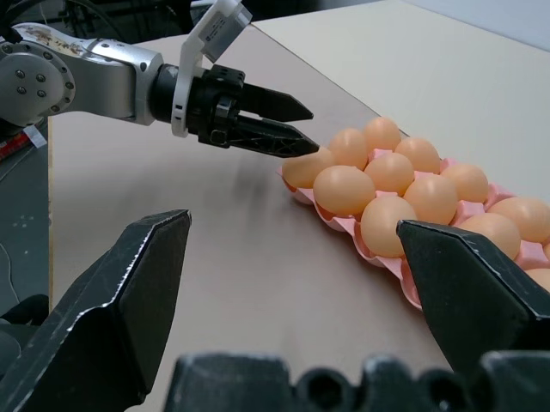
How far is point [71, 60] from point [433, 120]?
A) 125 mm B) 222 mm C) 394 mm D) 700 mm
C)

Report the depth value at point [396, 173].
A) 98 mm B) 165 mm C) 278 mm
C)

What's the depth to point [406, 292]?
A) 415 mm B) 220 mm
B)

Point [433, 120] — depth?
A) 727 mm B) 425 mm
B)

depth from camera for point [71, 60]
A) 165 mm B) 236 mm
B)

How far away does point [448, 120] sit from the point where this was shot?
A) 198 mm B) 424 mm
B)

